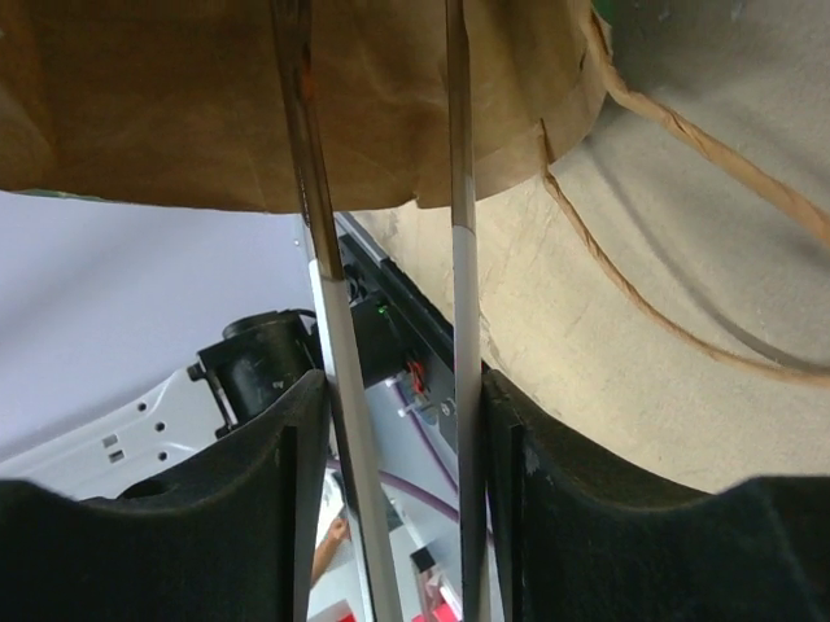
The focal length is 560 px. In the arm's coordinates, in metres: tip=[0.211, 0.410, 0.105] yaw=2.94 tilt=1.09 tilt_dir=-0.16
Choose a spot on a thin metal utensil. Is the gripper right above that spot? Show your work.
Thin metal utensil: at (345, 401)
Where the gripper would land: (666, 259)
Error right in the image ≈ 0.007 m (as if seen from straight overhead; perspective puts the point's pixel left of the landing spot)
Error up in the image ≈ 0.016 m (as if seen from straight overhead; perspective puts the point's pixel below the landing spot)
Image right, in the arm's axes = (cos(yaw), sin(yaw)) = (cos(2.94), sin(2.94)) = (-0.980, 0.200)
Image up, in the arm's axes = (-sin(yaw), cos(yaw)) = (-0.200, -0.980)
Move = error right × image right + error up × image up = 0.007 × (-0.980, 0.200) + 0.016 × (-0.200, -0.980) = (-0.010, -0.014) m
Goal = tip + move = (0.211, 0.410) + (-0.010, -0.014) = (0.201, 0.396) m
Length of the move = √((-0.010)² + (-0.014)²) = 0.017 m
Lined up (within 0.02 m)? 0.017 < 0.02, so yes
